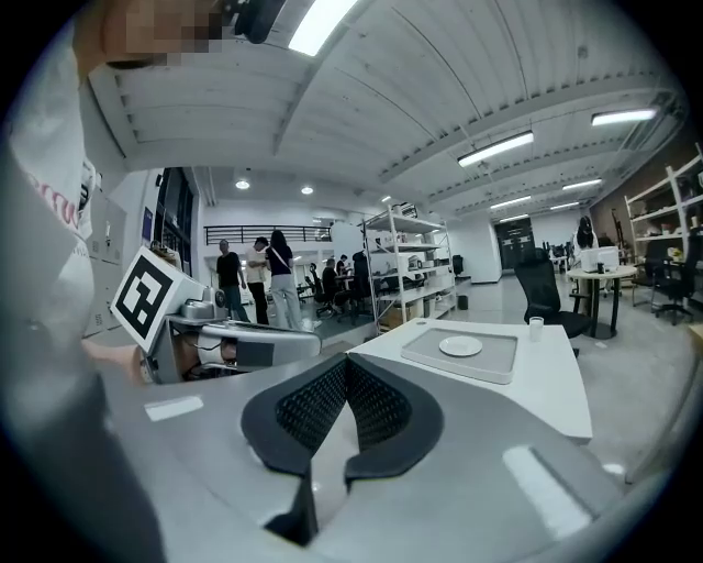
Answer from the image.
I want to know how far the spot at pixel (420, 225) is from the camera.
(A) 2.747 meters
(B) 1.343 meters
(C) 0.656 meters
(A)
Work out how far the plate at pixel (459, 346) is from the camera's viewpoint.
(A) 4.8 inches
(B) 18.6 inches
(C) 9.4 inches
(B)
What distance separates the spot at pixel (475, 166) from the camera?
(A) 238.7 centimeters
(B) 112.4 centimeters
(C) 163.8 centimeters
(A)
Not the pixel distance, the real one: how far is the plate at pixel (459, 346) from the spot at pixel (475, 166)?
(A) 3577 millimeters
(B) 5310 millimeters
(A)
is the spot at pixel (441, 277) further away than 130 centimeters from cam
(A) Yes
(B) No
(A)
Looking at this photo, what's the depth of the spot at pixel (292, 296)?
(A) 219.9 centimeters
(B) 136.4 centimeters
(A)
